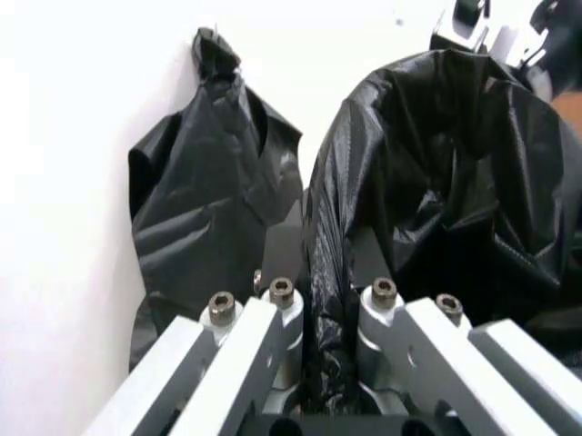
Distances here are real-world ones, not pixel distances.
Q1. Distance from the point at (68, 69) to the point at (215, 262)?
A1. 224 millimetres

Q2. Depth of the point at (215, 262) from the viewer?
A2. 383 millimetres

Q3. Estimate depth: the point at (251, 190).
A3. 416 millimetres

